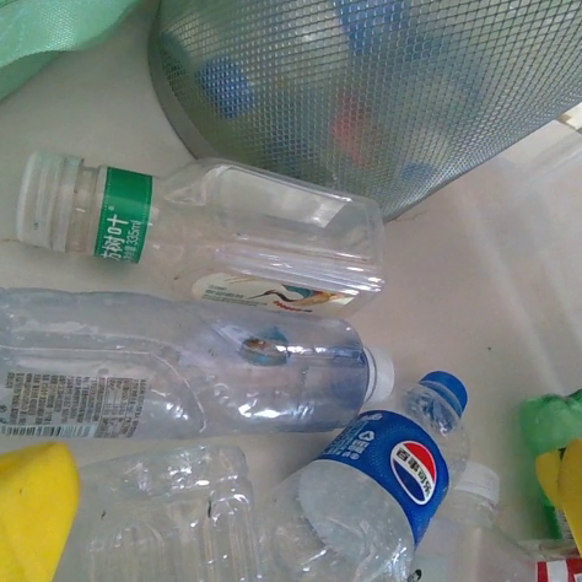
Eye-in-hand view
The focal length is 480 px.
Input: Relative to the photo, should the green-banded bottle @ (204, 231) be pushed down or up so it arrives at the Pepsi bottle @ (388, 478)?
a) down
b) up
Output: a
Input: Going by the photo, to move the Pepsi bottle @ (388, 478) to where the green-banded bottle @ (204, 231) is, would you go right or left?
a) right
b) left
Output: b
